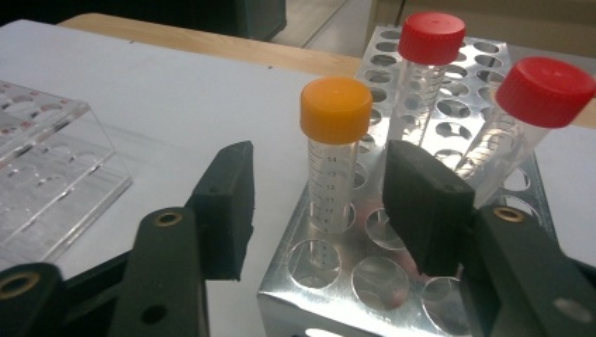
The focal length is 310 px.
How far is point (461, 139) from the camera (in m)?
0.157
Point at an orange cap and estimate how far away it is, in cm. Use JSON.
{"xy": [336, 97], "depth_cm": 8.5}
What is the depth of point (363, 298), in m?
0.101
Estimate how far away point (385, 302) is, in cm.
10.0
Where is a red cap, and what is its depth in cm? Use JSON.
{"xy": [433, 31], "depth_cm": 10.1}
